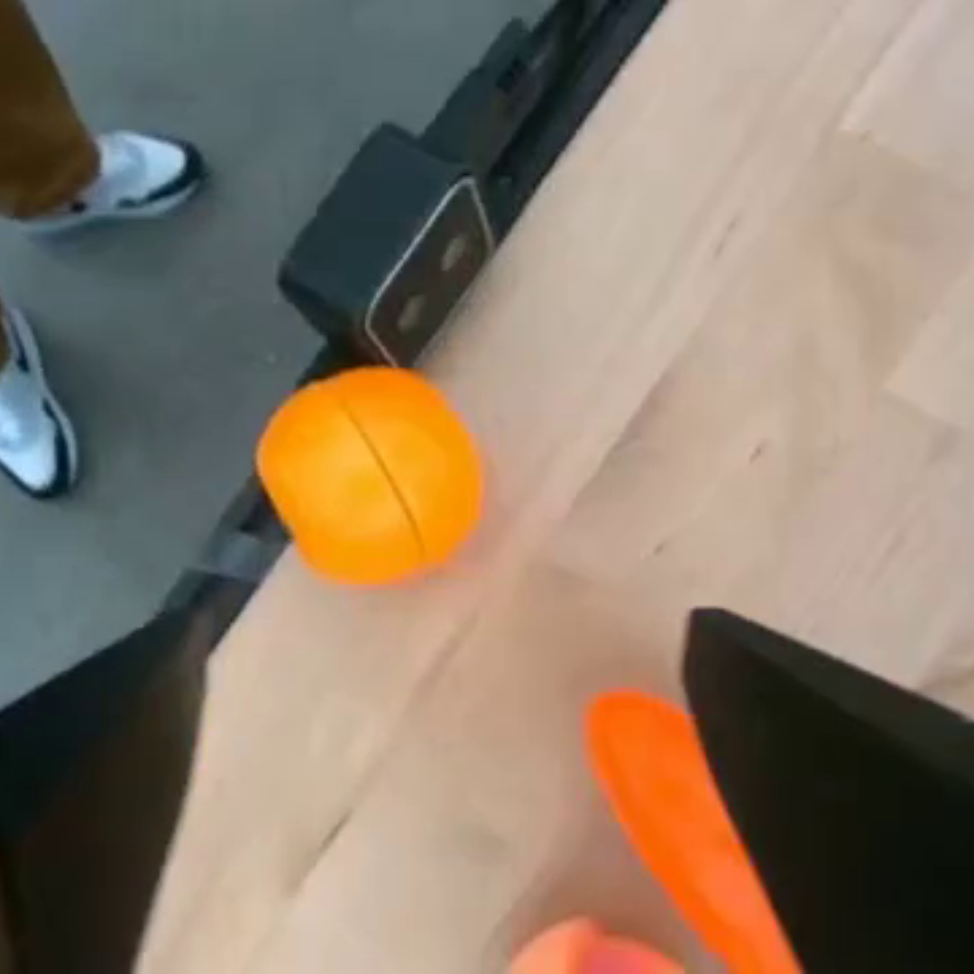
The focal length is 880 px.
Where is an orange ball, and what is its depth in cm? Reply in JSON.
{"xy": [366, 455], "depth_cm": 19.6}
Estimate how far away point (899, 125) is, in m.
0.23
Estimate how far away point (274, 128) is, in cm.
121.7
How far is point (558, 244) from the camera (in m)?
0.24
